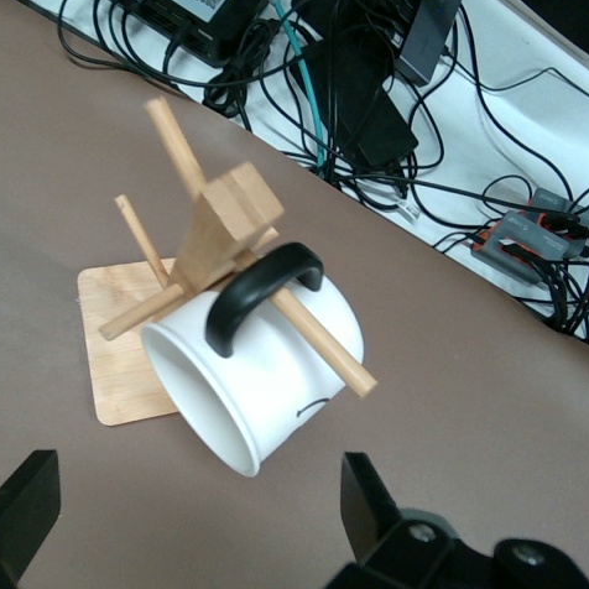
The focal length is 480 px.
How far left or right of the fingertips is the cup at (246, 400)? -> 1.8 cm right.
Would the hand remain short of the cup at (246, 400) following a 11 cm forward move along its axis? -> No.
